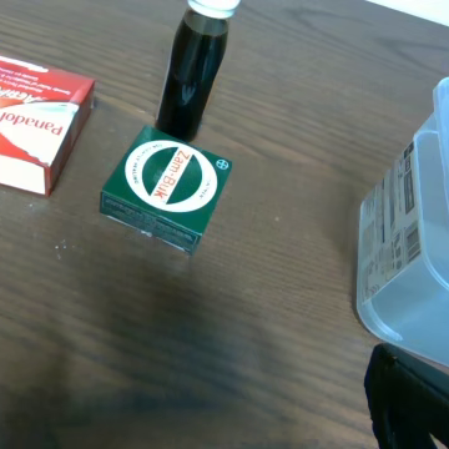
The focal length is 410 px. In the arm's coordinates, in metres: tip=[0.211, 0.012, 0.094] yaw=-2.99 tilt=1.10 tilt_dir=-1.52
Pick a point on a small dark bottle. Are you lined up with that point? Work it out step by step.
Small dark bottle: pixel (202, 35)
Where the gripper would land if lowered straight down: (114, 439)
Gap right in the picture ~ 0.026 m
Gap up in the picture ~ 0.197 m
Picture right, in the arm's axes = (cos(yaw), sin(yaw)) = (cos(-2.99), sin(-2.99)) = (-0.989, -0.151)
Picture up, in the arm's axes = (-sin(yaw), cos(yaw)) = (0.151, -0.989)
Move = gap right * picture right + gap up * picture up = 0.026 * (-0.989, -0.151) + 0.197 * (0.151, -0.989) = (0.004, -0.199) m
Goal = tip + move = (0.211, 0.012) + (0.004, -0.199) = (0.215, -0.187) m
Distance to move = sqrt(0.004**2 + (-0.199)**2) = 0.199 m
Lined up (within 0.02 m)? 0.199 >= 0.02, so no
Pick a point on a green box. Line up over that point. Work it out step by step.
Green box: pixel (164, 187)
Where the gripper would land if lowered straight down: (114, 439)
Gap right in the picture ~ 0.016 m
Gap up in the picture ~ 0.128 m
Picture right, in the arm's axes = (cos(yaw), sin(yaw)) = (cos(-2.99), sin(-2.99)) = (-0.989, -0.151)
Picture up, in the arm's axes = (-sin(yaw), cos(yaw)) = (0.151, -0.989)
Move = gap right * picture right + gap up * picture up = 0.016 * (-0.989, -0.151) + 0.128 * (0.151, -0.989) = (0.004, -0.129) m
Goal = tip + move = (0.211, 0.012) + (0.004, -0.129) = (0.215, -0.117) m
Distance to move = sqrt(0.004**2 + (-0.129)**2) = 0.129 m
Already lined up (within 0.02 m)? 0.129 >= 0.02, so no
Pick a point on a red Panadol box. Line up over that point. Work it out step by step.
Red Panadol box: pixel (5, 130)
Where the gripper would land if lowered straight down: (114, 439)
Gap right in the picture ~ -0.079 m
Gap up in the picture ~ 0.153 m
Picture right, in the arm's axes = (cos(yaw), sin(yaw)) = (cos(-2.99), sin(-2.99)) = (-0.989, -0.151)
Picture up, in the arm's axes = (-sin(yaw), cos(yaw)) = (0.151, -0.989)
Move = gap right * picture right + gap up * picture up = -0.079 * (-0.989, -0.151) + 0.153 * (0.151, -0.989) = (0.101, -0.139) m
Goal = tip + move = (0.211, 0.012) + (0.101, -0.139) = (0.312, -0.127) m
Distance to move = sqrt(0.101**2 + (-0.139)**2) = 0.172 m
Already lined up (within 0.02 m)? 0.172 >= 0.02, so no
